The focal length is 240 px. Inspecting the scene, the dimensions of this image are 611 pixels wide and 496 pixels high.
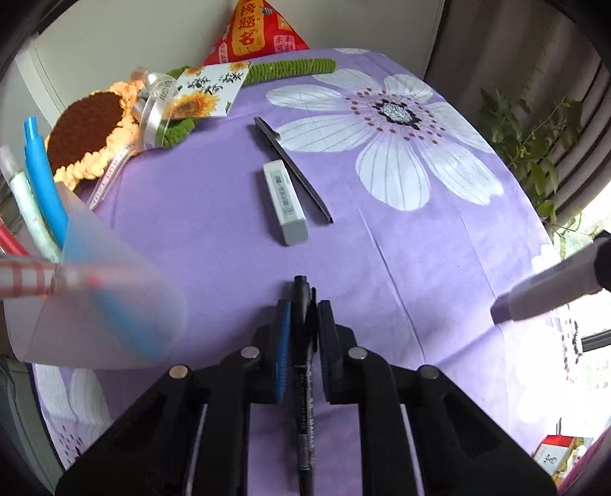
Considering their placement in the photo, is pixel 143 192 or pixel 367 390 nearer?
pixel 367 390

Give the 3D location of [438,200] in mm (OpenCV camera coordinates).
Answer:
(103, -38, 160)

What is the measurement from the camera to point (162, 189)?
0.16 meters

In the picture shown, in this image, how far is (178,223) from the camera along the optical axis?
0.15 meters

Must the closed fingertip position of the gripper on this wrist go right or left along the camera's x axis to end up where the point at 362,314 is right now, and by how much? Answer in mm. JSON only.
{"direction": "right", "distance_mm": 32}

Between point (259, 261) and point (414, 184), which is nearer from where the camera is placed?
point (259, 261)

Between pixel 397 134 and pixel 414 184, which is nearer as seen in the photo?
pixel 414 184

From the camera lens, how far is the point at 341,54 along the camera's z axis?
0.27 m

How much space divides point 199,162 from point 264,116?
0.252 ft

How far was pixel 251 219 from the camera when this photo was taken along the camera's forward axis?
0.499 feet

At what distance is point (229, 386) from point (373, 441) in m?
0.04

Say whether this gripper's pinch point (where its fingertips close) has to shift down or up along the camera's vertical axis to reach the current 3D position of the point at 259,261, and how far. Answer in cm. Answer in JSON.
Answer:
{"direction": "up", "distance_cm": 2.8}

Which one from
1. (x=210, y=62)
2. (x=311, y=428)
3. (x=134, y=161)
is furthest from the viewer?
(x=210, y=62)

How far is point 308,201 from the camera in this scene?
6.20 inches

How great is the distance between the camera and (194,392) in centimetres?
6.3

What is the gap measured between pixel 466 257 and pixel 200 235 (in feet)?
0.61

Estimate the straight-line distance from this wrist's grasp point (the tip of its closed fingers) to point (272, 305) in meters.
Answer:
0.02

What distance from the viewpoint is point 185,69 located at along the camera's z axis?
212mm

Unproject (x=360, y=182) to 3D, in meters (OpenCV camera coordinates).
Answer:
(0.039, -0.049, 0.165)

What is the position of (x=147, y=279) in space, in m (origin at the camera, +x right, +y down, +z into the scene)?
(-0.104, 0.020, 0.127)

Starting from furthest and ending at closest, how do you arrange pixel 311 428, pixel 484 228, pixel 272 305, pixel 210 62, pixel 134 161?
pixel 210 62 → pixel 134 161 → pixel 484 228 → pixel 272 305 → pixel 311 428

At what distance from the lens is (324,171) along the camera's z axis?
16.9 cm

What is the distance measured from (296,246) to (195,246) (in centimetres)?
6.8

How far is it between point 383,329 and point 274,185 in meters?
0.11

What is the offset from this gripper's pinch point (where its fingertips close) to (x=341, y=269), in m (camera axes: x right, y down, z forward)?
(0.021, -0.023, 0.007)

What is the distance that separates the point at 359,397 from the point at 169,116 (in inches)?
9.41

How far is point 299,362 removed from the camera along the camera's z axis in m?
0.10
